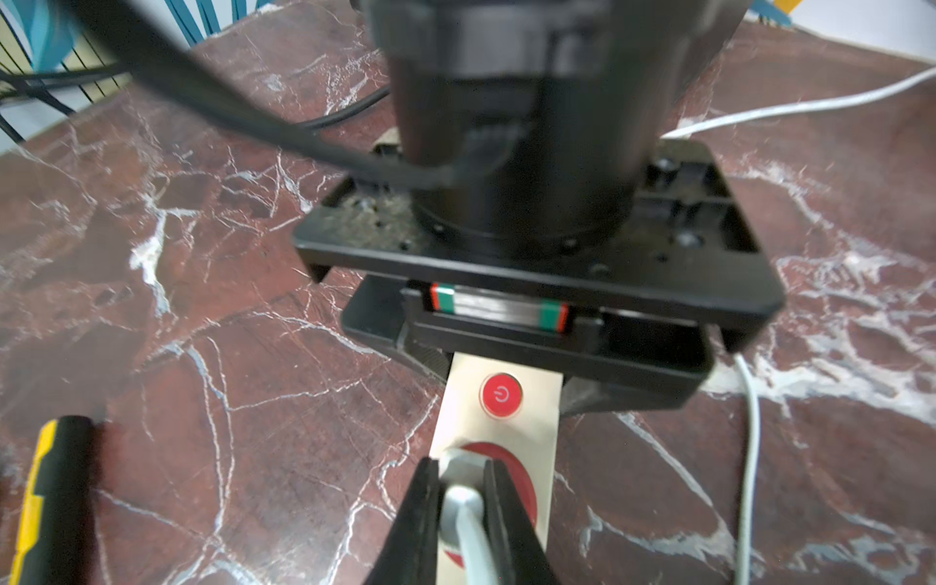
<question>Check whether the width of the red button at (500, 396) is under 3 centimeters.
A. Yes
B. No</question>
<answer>A.</answer>
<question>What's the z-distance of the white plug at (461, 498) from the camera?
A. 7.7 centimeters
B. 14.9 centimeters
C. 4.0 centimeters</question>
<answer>A.</answer>
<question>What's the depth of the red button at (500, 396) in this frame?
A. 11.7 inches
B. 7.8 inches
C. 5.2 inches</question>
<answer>C.</answer>
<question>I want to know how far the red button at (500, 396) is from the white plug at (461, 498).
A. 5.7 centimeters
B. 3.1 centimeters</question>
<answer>A.</answer>
